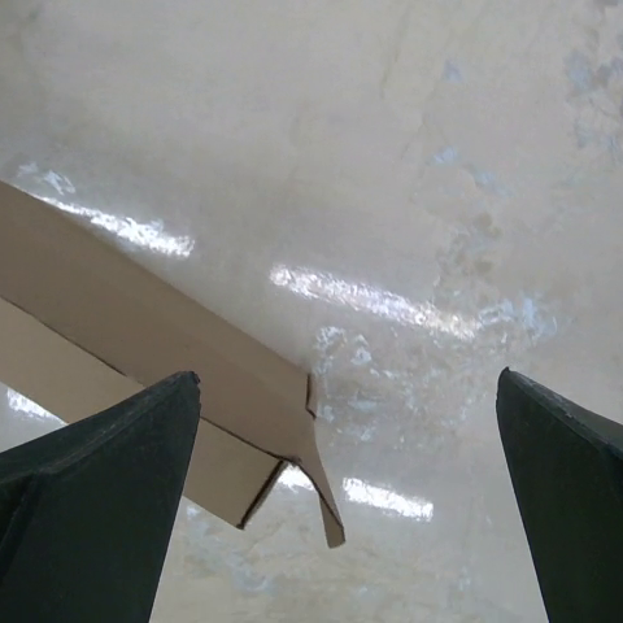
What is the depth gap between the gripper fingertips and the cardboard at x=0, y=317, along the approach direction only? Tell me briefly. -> About 56 millimetres.
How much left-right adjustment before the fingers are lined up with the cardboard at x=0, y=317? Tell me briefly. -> Approximately 147 millimetres to the left.
